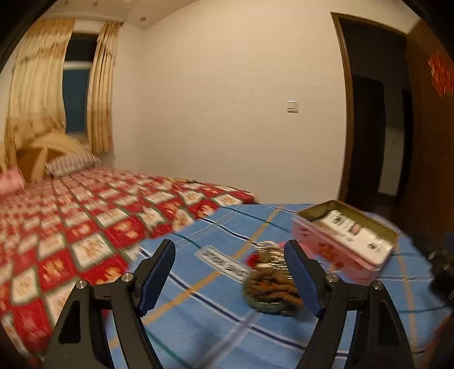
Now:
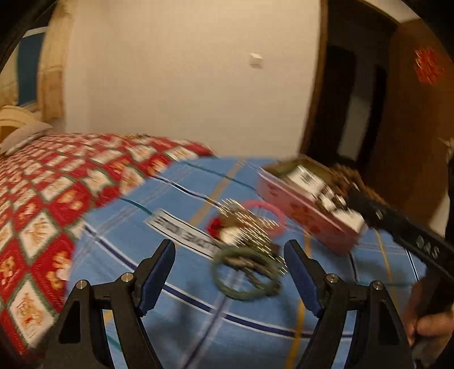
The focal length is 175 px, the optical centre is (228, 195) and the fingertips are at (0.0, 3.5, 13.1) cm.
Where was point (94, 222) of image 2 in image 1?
[149, 248]
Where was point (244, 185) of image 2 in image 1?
[280, 228]
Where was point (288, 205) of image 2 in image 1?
[316, 244]
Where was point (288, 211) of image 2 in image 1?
[315, 249]
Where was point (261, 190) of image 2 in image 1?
[294, 232]
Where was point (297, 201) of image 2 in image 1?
[323, 240]
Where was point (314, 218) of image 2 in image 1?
[338, 255]
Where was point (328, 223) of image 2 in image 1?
[350, 258]
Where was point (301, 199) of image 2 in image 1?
[327, 238]
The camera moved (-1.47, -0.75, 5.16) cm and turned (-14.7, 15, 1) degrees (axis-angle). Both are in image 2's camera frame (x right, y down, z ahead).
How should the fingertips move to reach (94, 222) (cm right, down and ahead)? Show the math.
Match in image 1: (149, 248)
Lens distortion: too large to triangulate
Estimated depth ~ 17.1 cm
Right of the camera ~ -17.0 cm
Down from the camera ~ 3.3 cm
Offset = (right, down, depth) - fingertips = (-17.0, 3.3, 17.1) - (0.0, 3.5, 13.1) = (-17.0, -0.2, 4.0) cm
Between the fingers? no
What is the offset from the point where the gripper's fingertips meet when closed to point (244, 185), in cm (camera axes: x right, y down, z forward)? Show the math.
Match in image 1: (280, 228)
Lens distortion: too large to triangulate
Estimated depth ~ 32.4 cm
Right of the camera ~ 2.9 cm
Down from the camera ~ -2.0 cm
Offset = (right, down, depth) - fingertips = (2.9, -2.0, 32.4) - (0.0, 3.5, 13.1) = (2.9, -5.5, 19.3) cm
Between the fingers? no
